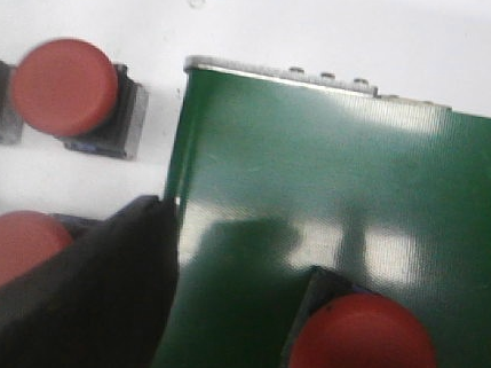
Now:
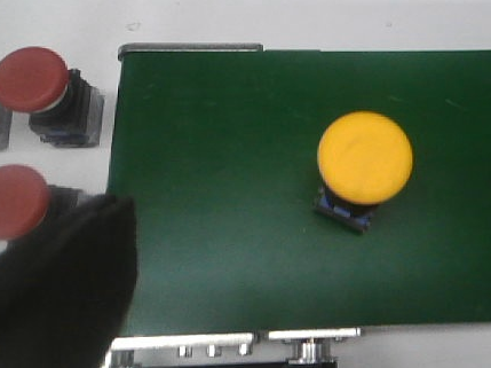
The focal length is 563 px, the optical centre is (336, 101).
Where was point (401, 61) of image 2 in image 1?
out of view
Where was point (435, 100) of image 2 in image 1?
out of view
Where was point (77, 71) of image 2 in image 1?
[123, 68]
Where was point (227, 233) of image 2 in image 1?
hidden
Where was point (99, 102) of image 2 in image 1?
[142, 102]
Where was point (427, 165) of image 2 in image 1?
out of view
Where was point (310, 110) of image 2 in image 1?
[430, 193]
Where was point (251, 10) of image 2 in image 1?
[345, 7]
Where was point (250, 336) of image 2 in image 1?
out of view
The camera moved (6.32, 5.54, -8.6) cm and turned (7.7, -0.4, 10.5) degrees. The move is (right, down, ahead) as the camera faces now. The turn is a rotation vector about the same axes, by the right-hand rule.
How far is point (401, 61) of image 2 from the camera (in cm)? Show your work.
Same point in image 1: out of view, so can't triangulate
Estimated depth ~ 32.3 cm
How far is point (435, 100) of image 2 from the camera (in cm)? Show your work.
Same point in image 1: out of view, so can't triangulate
Estimated depth ~ 31.6 cm
